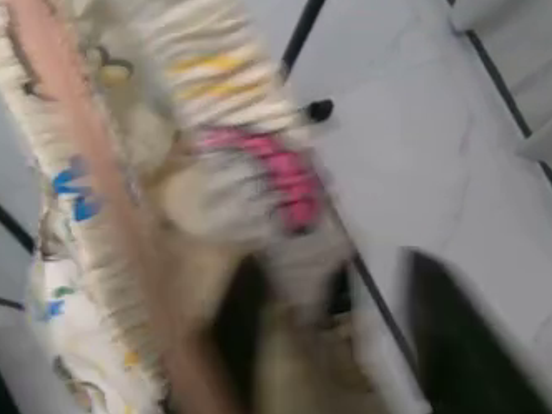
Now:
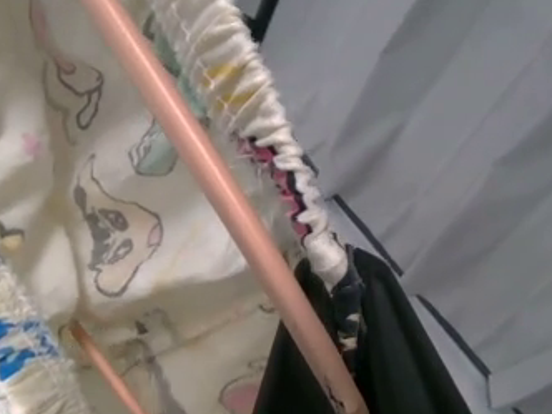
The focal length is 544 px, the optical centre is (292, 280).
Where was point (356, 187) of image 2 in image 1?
[496, 22]
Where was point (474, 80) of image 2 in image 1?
out of view
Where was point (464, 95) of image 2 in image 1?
out of view
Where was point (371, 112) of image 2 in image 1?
out of view
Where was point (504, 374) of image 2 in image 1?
out of view
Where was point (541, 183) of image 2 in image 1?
out of view
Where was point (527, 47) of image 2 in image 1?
out of view
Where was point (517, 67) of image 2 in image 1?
out of view
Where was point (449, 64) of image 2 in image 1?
out of view
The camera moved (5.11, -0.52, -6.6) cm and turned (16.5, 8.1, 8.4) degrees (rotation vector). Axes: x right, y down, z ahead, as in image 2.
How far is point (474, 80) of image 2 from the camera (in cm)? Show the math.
Same point in image 1: out of view, so can't triangulate
Depth ≈ 120.1 cm
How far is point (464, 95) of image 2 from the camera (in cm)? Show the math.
Same point in image 1: out of view, so can't triangulate
Depth ≈ 123.6 cm
